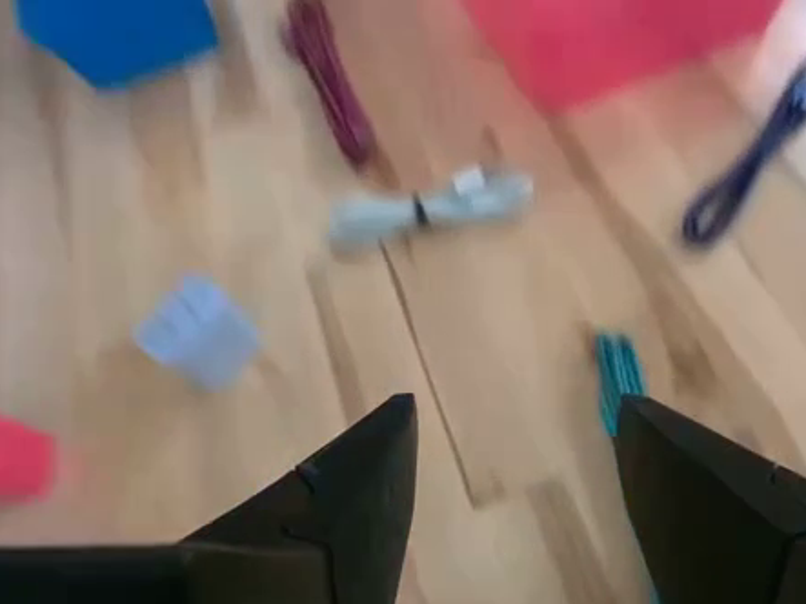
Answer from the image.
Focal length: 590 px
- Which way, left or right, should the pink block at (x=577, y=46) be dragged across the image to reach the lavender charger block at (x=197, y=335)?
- left
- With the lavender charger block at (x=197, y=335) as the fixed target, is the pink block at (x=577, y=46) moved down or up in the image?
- down
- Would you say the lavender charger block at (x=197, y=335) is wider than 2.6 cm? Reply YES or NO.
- YES
